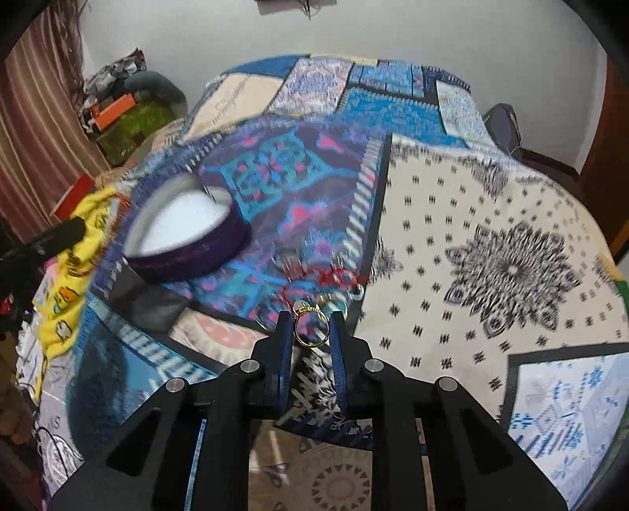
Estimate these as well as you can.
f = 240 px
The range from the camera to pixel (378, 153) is 8.2 in.
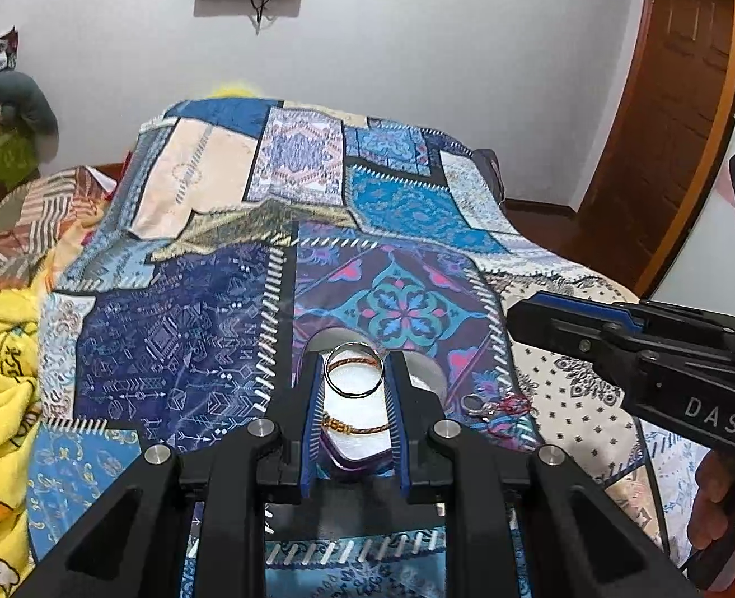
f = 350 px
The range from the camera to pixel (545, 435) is 9.7 in.
